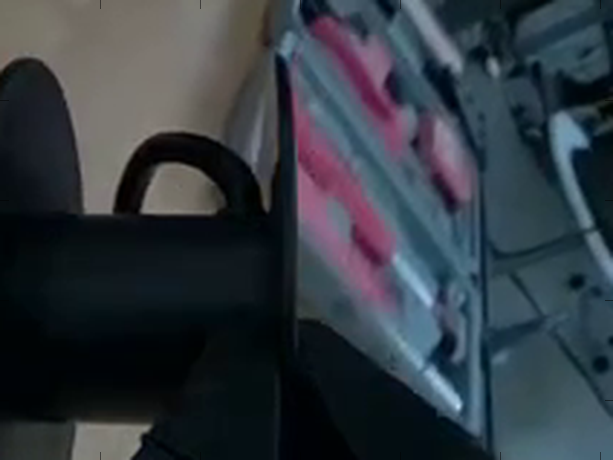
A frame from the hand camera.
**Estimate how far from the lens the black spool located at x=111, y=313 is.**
11.5 centimeters.

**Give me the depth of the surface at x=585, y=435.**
343.6 centimeters.

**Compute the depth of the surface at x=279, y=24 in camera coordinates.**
48.3 centimeters.

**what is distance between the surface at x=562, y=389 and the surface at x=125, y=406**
345.9 centimeters.

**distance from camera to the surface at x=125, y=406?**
12.0 centimeters.

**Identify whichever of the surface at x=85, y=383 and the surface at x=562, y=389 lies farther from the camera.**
The surface at x=562, y=389.

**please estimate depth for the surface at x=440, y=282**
53.2 centimeters.

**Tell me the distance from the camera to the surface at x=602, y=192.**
178.0 centimeters.

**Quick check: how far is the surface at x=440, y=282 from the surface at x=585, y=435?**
311.1 centimeters.

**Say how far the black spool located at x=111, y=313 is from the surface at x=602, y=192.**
175.7 centimeters.

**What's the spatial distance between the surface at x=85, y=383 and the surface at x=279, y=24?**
38.8 centimeters.

